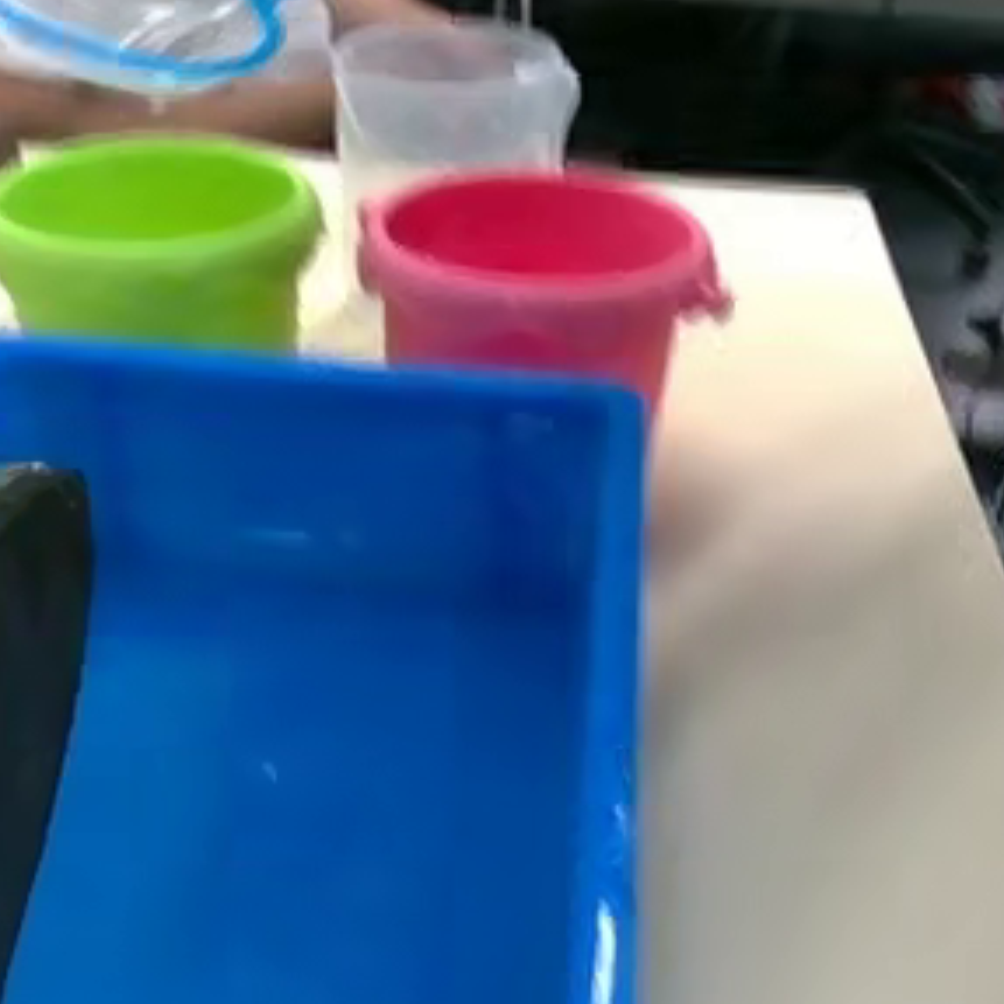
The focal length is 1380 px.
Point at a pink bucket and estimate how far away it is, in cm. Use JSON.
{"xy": [529, 250], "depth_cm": 47.1}
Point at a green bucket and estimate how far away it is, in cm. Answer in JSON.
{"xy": [201, 281], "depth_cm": 41.4}
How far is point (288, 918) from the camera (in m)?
0.29
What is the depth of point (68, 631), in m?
0.09
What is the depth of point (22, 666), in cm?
8.1
